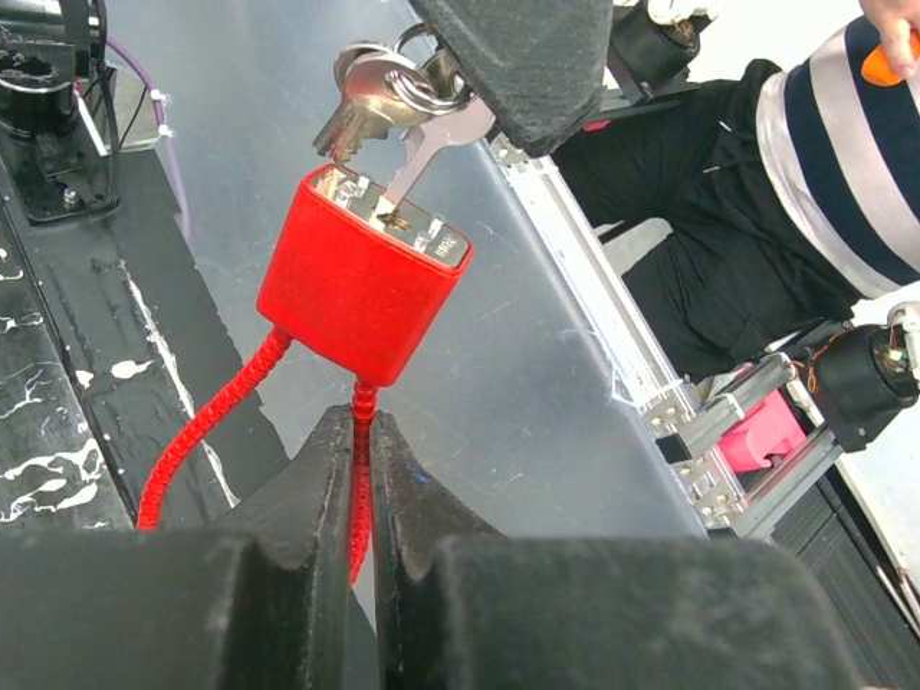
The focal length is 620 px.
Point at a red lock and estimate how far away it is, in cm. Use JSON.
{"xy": [365, 272], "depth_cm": 12.2}
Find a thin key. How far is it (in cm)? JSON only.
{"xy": [459, 128], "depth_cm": 10.2}
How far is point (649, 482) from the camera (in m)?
0.644
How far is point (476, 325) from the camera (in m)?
0.618
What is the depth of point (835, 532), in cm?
193.1
